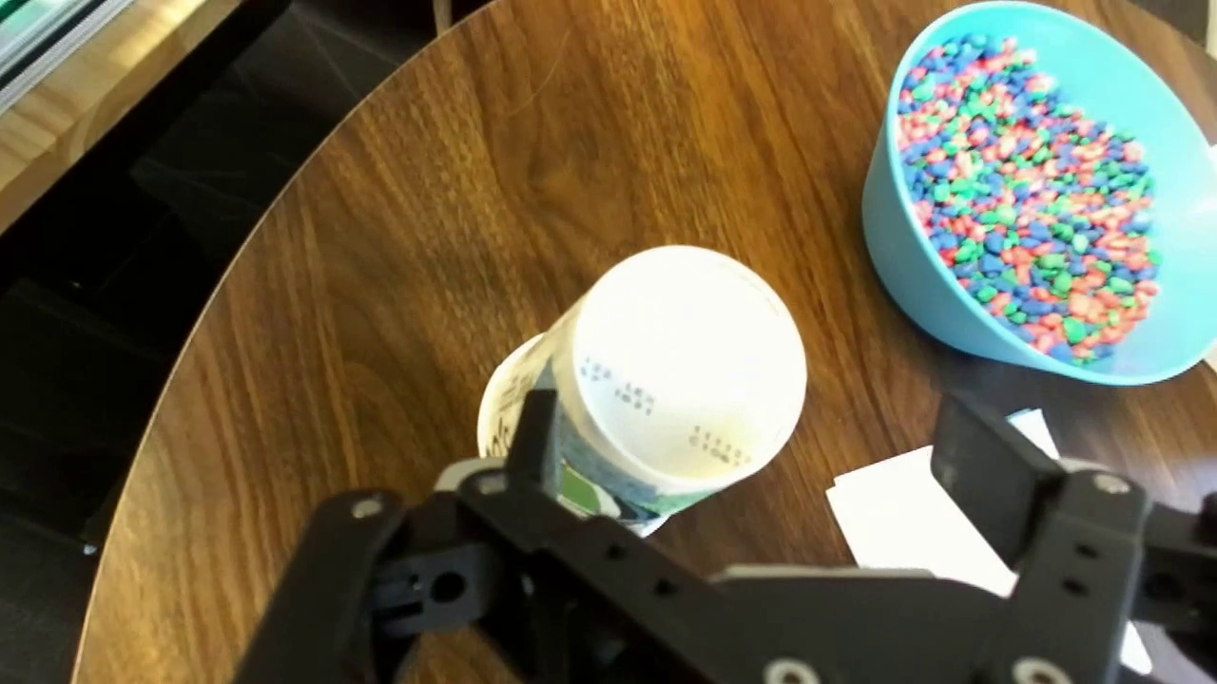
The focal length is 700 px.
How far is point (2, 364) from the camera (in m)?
1.142
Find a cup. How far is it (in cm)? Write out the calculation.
Location: (669, 359)
Endpoints: (571, 307), (724, 486)
Apparent size = sqrt((724 - 571)**2 + (486 - 307)**2) = 235 px
True size ~ 5.5 cm
Depth = focal length * true size / apparent size = 700 * 5.5 / 235 = 16.4 cm
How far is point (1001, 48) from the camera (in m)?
0.318
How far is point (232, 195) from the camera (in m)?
1.280
